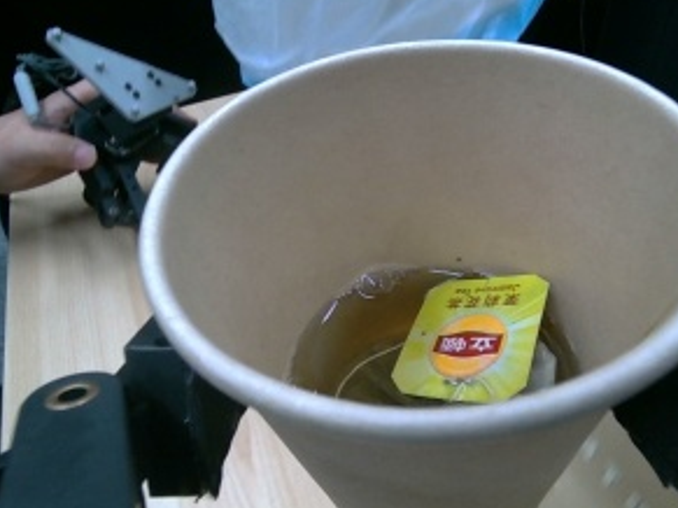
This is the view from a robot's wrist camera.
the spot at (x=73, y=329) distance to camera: 360 millimetres.
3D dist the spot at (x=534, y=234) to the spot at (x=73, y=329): 341 millimetres.
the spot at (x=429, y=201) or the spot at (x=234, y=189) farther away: The spot at (x=429, y=201).
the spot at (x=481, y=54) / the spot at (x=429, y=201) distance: 40 millimetres.
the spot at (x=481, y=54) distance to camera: 89 millimetres.
